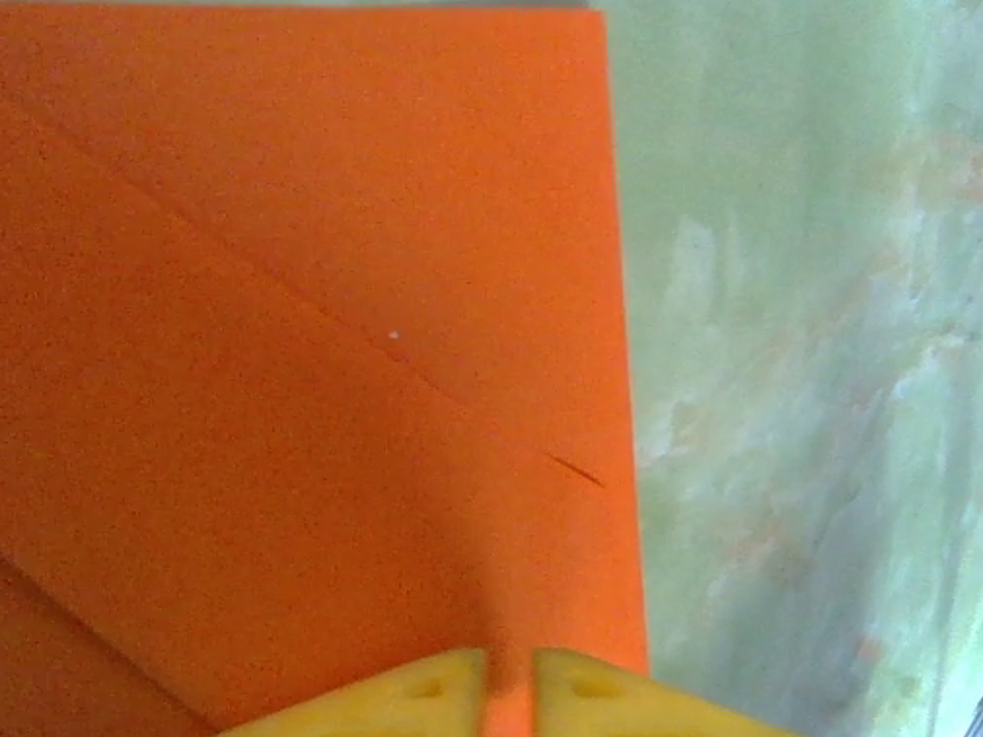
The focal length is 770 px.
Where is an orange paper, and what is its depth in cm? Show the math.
Position in the image: (254, 370)
Edge pixels: (259, 10), (259, 712)
Size in pixels = 712 - 10 = 702 px
Physical size: about 6.3 cm
Distance from the camera = focal length * physical size / size in pixels = 770 * 6.3 / 702 = 6.9 cm
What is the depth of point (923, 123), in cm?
17.8
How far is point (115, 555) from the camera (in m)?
0.061
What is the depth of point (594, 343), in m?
0.100
